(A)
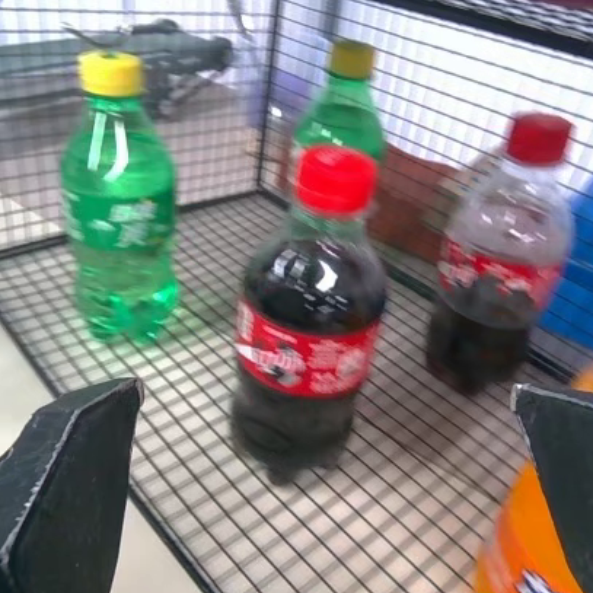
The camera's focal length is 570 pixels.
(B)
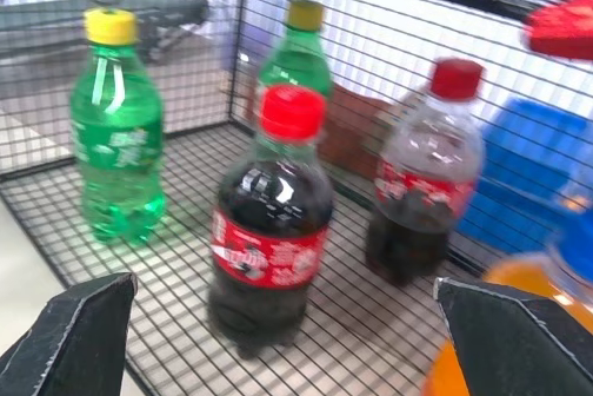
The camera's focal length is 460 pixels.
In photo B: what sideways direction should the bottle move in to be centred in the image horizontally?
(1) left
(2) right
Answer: (2)
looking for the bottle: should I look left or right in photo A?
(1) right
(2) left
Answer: (2)
